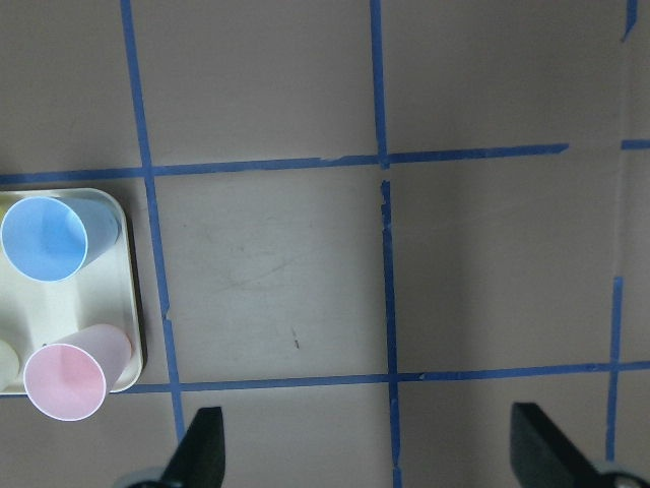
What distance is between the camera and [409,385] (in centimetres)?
51.9

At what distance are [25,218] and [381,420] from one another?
1.349 feet

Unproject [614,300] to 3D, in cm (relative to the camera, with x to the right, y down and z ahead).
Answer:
(30.4, 5.8, 49.8)

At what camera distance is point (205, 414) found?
139 mm

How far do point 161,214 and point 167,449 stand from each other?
270 millimetres

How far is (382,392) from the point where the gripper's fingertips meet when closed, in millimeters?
378

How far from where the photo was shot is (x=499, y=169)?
0.475 m

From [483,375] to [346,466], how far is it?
0.611ft

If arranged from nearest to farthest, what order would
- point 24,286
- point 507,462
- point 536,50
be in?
point 536,50, point 24,286, point 507,462

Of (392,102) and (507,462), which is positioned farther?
(507,462)

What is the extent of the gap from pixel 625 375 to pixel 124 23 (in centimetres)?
63.5

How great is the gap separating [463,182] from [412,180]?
51 millimetres

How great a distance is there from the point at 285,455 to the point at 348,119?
1.237ft

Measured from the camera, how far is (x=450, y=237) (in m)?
0.488

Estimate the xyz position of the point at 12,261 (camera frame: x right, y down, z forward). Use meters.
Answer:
(-0.276, 0.014, 0.411)

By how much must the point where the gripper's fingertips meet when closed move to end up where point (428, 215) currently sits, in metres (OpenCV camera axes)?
(0.091, -0.089, 0.324)

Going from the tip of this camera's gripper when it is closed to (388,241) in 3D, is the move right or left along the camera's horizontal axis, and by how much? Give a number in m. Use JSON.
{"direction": "right", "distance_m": 0.051}

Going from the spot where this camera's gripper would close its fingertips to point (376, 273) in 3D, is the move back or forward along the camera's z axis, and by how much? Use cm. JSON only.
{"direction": "forward", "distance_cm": 33.6}

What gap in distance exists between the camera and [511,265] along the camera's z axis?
49.2cm

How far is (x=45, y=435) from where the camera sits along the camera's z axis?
21.07 inches

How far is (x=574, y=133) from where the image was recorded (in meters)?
0.467

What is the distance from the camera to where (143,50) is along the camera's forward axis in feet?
1.505

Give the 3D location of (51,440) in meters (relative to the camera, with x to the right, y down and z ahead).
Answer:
(-0.316, 0.223, 0.536)

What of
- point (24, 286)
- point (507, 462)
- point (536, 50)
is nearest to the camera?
point (536, 50)

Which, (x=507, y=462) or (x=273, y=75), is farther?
(x=507, y=462)

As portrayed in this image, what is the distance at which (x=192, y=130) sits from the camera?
0.472 metres
